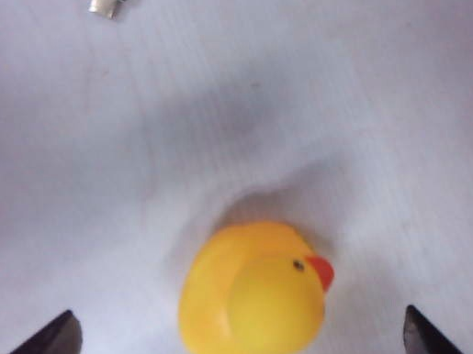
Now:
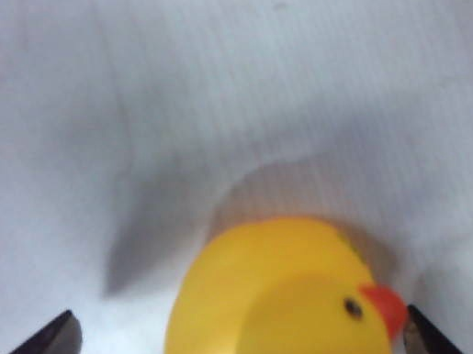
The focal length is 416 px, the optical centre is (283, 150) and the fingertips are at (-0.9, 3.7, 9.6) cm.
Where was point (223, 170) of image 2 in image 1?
[218, 193]
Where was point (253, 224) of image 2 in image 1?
[238, 226]
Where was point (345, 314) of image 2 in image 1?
[294, 268]
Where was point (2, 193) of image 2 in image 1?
[55, 207]
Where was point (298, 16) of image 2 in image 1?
[267, 91]
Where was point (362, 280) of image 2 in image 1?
[306, 253]
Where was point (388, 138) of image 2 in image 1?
[328, 169]
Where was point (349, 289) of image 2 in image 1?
[297, 256]
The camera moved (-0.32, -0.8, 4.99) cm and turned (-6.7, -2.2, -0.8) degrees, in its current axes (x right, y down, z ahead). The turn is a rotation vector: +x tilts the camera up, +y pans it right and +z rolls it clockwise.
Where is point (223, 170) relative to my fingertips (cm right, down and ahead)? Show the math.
Same point in image 1: (218, 193)
Lens distortion: small
Corrected for the turn = (218, 193) rotated by (6.7, 2.2, 0.8) degrees = (234, 143)
Parallax in y = 143 - 170 = -27 px
Pixels from centre = 143 - 150 = -7 px
Depth = (focal length · move down - pixels from centre · move ahead) / parallax = (416 · (-0.8) - (-7) · 4.99) / (-27) = (-332.8 - (-34.93)) / (-27) = -297.87 / (-27) = 11.0 cm
Right of the camera = (x - centre x) · depth / focal length = (223 - 283) · 11.0 / 416 = -1.6 cm
Down from the camera = (y - centre y) · depth / focal length = (170 - 150) · 11.0 / 416 = 0.5 cm
From the fingertips = (right, down, depth) - fingertips = (-1.6, 0.5, 11.0) - (-0.9, 3.7, 9.6) = (-0.7, -3.2, 1.4) cm
Between the fingers? no
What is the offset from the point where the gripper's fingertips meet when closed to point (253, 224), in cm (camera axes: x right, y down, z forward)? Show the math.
Same point in image 1: (238, 226)
Lens distortion: small
Corrected for the turn = (238, 226) rotated by (6.7, 2.2, 0.8) degrees = (254, 176)
Parallax in y = 176 - 224 = -48 px
Pixels from centre = 176 - 150 = 26 px
Depth = (focal length · move down - pixels from centre · move ahead) / parallax = (416 · (-0.8) - 26 · 4.99) / (-48) = (-332.8 - 129.74) / (-48) = -462.54 / (-48) = 9.6 cm
Right of the camera = (x - centre x) · depth / focal length = (253 - 283) · 9.6 / 416 = -0.7 cm
Down from the camera = (y - centre y) · depth / focal length = (224 - 150) · 9.6 / 416 = 1.7 cm
From the fingertips = (right, down, depth) - fingertips = (-0.7, 1.7, 9.6) - (-0.9, 3.7, 9.6) = (0.2, -2.0, 0.0) cm
Between the fingers? maybe
